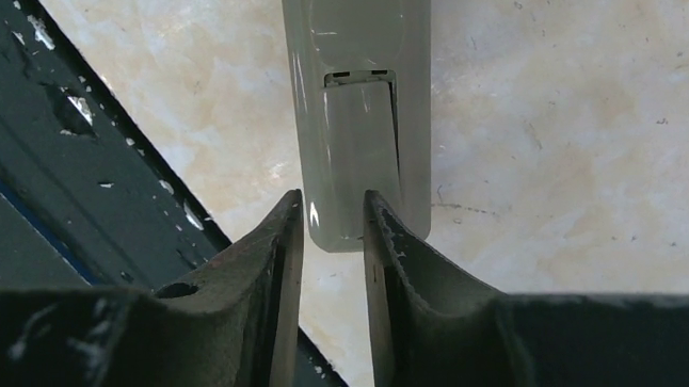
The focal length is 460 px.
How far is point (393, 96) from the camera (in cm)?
15.8
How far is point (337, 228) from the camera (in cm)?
17.3
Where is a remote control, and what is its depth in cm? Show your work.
Location: (355, 58)
Edges: (291, 75), (430, 63)
Size in pixels = √((430 − 291)² + (75 − 63)²) = 140 px
Actual size ≈ 4.7 cm
Depth = focal length × actual size / size in pixels = 460 × 4.7 / 140 = 15.4 cm
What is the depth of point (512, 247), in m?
0.205
